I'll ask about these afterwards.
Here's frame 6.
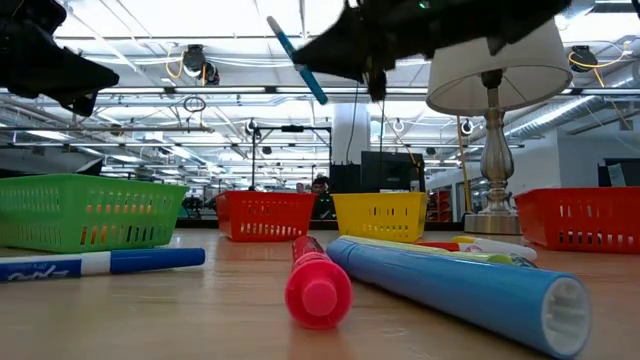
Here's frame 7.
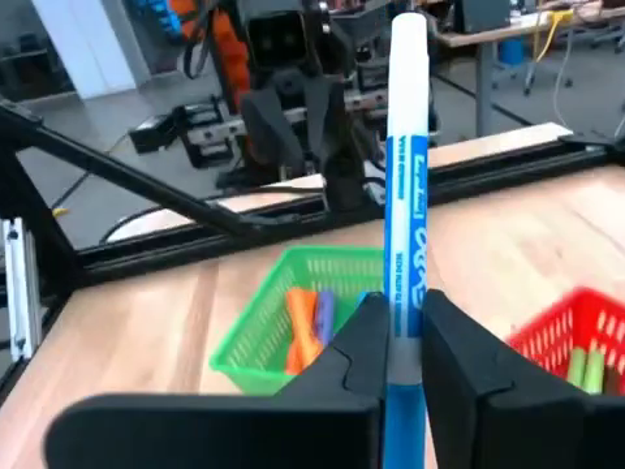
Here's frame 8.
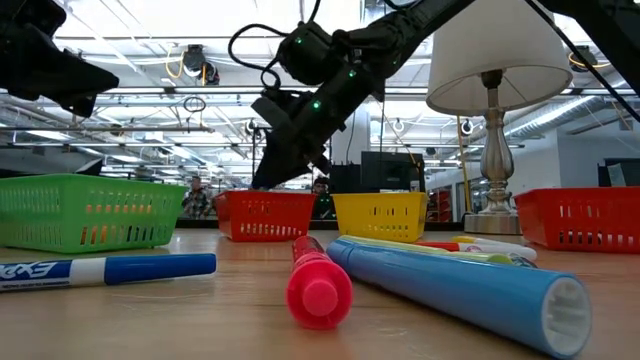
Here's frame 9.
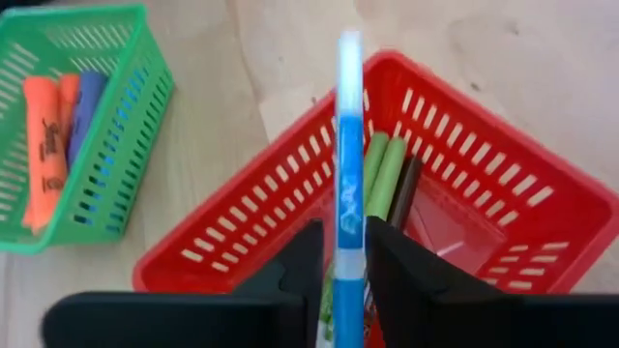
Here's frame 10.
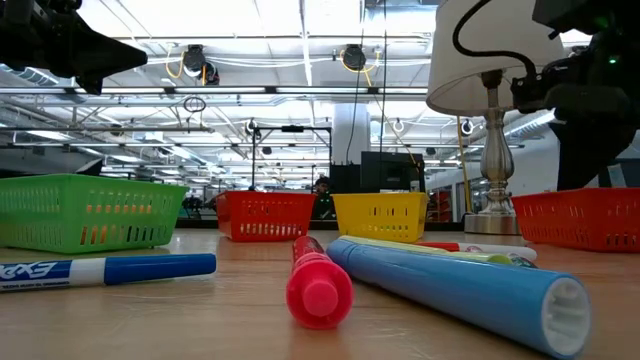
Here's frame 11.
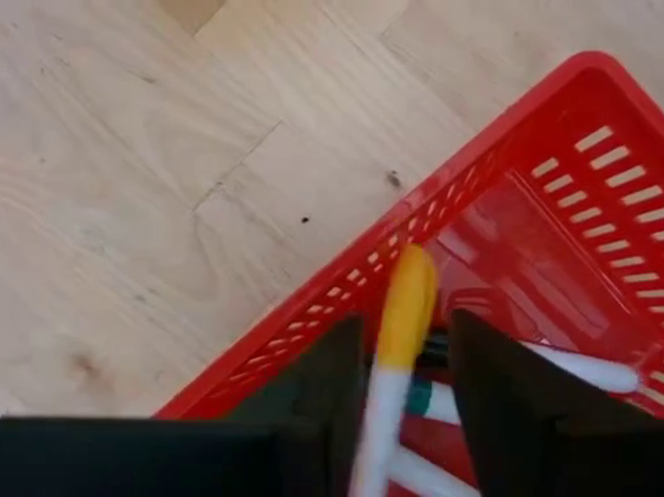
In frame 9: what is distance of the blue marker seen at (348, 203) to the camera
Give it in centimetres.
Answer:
About 9.6 cm from the camera.
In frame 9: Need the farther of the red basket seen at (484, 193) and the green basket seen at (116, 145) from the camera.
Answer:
The green basket, by depth.
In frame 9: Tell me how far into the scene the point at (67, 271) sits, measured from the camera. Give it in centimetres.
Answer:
Somewhere near 18.5 cm.
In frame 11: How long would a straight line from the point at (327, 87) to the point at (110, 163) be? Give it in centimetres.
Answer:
8.8 cm or so.
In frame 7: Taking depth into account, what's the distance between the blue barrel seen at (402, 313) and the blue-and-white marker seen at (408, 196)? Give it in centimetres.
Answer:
approx 2.7 cm
